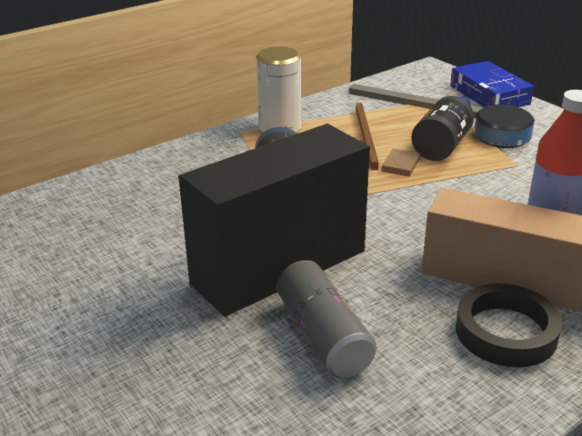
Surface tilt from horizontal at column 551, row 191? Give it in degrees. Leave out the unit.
90
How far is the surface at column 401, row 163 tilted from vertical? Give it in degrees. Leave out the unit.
89
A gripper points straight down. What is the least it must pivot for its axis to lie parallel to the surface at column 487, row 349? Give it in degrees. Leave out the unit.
0
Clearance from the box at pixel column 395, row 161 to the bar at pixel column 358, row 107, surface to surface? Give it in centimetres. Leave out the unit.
0.5
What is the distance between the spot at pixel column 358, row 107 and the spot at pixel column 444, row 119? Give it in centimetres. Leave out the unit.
19.0
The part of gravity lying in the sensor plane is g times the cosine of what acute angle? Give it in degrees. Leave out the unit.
33
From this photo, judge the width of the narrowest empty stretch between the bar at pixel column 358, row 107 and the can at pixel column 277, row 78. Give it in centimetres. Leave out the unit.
9.1
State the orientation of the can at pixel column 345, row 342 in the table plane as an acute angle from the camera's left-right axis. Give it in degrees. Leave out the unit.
68
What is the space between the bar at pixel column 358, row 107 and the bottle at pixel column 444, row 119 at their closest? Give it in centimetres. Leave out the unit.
5.3
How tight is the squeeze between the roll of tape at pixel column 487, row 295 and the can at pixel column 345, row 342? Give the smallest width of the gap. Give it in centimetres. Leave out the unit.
9.7
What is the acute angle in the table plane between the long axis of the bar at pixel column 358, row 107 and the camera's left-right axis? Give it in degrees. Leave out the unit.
88
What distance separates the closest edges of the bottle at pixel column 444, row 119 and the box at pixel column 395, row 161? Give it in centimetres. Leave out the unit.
0.5
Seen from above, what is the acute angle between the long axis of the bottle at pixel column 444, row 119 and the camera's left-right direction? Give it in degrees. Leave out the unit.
62
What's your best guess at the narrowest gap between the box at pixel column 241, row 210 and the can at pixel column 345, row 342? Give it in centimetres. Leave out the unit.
1.6
